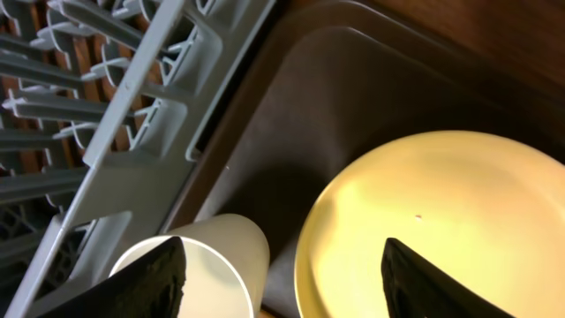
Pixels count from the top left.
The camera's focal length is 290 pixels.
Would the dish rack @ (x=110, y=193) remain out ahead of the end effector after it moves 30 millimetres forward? Yes
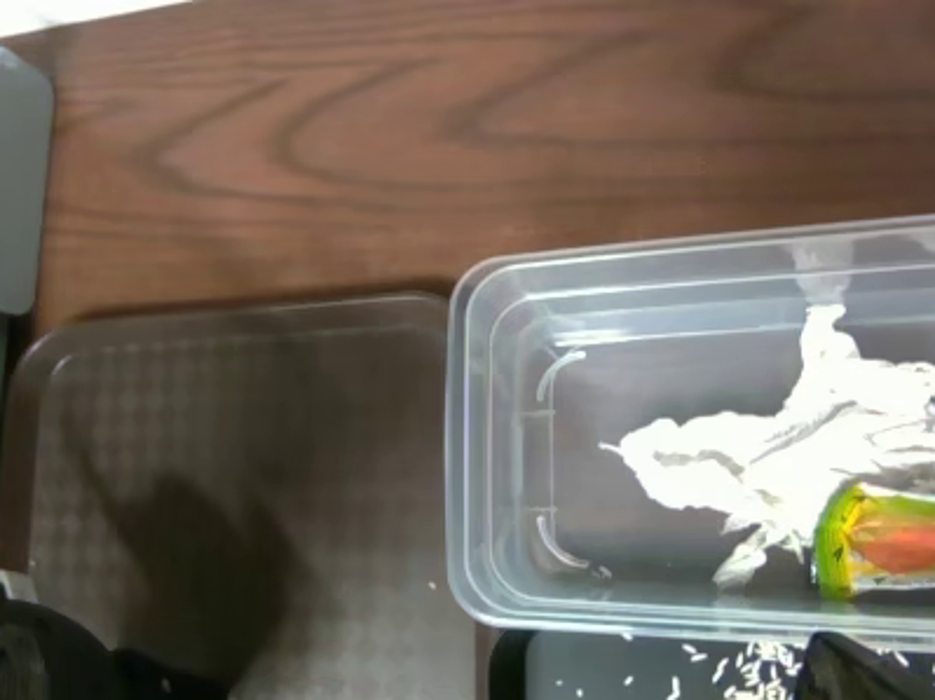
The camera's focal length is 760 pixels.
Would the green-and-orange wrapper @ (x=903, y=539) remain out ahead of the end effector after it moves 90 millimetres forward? Yes
